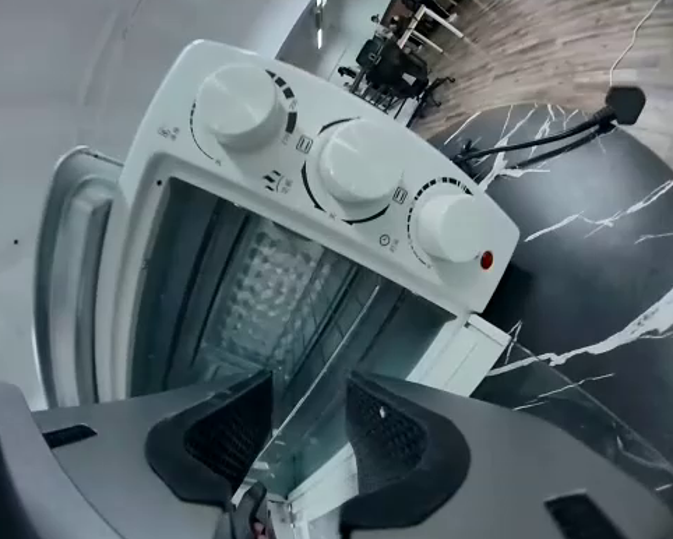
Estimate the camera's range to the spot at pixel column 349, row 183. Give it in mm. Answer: 83 mm.
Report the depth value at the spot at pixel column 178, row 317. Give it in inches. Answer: 6.2 in.
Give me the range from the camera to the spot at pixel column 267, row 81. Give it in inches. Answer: 2.7 in.
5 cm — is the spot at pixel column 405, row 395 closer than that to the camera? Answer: No.
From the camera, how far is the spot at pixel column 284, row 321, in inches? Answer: 14.9 in.
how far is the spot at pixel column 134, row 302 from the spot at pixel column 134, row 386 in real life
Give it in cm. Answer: 9.9 cm.
